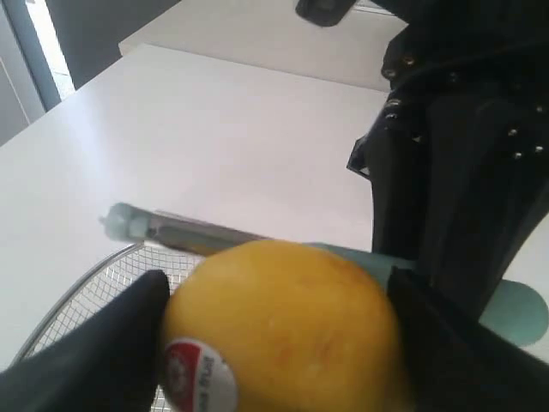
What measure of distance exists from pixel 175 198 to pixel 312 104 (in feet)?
0.863

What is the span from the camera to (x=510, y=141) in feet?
0.420

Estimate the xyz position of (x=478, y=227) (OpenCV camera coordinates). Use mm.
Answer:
(62, 12, 129)

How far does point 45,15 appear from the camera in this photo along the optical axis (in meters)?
1.004

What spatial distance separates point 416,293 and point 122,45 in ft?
2.692

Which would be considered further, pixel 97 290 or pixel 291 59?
pixel 291 59

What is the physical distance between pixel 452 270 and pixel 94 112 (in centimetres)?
59.2

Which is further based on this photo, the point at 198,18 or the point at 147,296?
the point at 198,18

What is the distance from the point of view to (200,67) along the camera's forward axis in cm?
72.0

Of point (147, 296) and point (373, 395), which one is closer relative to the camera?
point (373, 395)

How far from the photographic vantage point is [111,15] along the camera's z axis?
1009 mm

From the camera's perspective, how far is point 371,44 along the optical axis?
770 mm

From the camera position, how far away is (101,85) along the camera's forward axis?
67.2 centimetres

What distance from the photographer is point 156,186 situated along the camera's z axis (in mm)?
495

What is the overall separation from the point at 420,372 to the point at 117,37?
111.4 centimetres

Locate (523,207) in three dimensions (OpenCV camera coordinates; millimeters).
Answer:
(76, 6, 129)

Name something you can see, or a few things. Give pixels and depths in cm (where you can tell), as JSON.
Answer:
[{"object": "small red-and-white sticker", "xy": [192, 377]}, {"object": "lemon", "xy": [283, 318], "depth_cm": 8.0}]

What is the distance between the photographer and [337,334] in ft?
0.266
